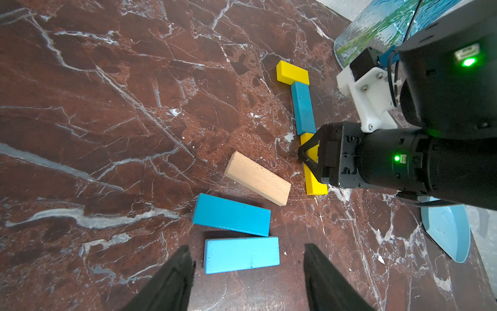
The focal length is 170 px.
Query: I'd like the real length of the darker blue block at (231, 215), please. [millimetres] Number only.
Result: 90
Query: I'd like the real length of the light-blue block at (241, 255), please. [millimetres] Number only.
Result: 88
Query: What's farther from the viewpoint: the light-blue block at (241, 255) or the tan block at (258, 177)?
Result: tan block
Query: How long would a straight line from the yellow head block at (292, 71) to the giraffe at (302, 108) be in millimetres? Number only.
Result: 66
